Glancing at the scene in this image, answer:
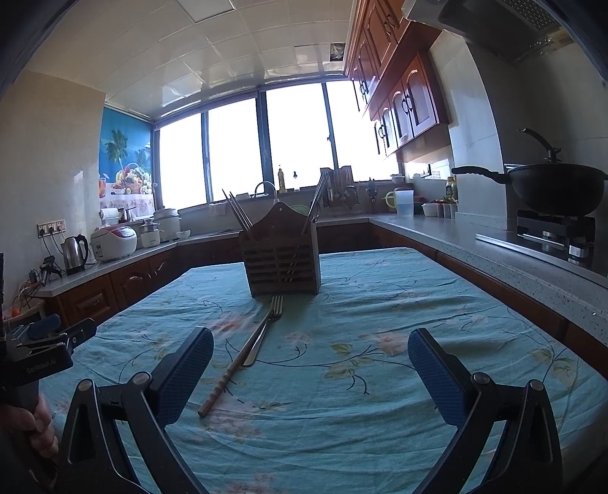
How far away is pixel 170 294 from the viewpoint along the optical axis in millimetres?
533

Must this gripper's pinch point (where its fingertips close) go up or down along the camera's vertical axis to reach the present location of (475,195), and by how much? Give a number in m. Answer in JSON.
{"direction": "up", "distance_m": 0.297}

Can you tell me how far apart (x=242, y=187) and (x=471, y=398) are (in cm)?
239.8

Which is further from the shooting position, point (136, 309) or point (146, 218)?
point (146, 218)

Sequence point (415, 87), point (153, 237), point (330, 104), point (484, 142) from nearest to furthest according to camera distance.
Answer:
point (484, 142) < point (415, 87) < point (153, 237) < point (330, 104)

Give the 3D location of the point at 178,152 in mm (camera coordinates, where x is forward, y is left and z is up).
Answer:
(2121, 1454, 1201)

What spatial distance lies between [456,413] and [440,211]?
4.169 feet

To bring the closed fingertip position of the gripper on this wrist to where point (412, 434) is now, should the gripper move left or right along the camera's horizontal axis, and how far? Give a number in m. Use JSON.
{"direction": "right", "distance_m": 0.077}

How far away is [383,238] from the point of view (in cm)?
117.5

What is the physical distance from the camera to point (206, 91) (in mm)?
1799

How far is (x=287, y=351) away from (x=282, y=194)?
187.8cm

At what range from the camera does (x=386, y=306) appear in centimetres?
35.3

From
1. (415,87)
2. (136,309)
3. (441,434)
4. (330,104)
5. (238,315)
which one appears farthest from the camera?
(330,104)

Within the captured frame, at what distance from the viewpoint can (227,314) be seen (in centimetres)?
39.6

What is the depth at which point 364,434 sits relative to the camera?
0.139m

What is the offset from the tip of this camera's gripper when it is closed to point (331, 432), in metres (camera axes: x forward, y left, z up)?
(0.018, -0.016, -0.099)

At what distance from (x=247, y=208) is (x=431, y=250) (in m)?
1.748

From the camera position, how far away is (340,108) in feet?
6.456

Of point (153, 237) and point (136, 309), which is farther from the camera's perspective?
point (153, 237)

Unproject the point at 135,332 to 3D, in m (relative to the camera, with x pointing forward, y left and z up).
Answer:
(0.327, 0.318, -0.132)

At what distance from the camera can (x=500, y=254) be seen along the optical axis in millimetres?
344

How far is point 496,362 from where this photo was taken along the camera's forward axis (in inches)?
6.67

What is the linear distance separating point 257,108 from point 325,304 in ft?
7.711

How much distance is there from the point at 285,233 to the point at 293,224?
2.9cm

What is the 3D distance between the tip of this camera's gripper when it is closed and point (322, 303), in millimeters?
278

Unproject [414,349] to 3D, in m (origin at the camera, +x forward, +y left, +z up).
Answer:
(0.095, -0.049, -0.041)

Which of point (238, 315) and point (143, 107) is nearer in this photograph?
point (238, 315)
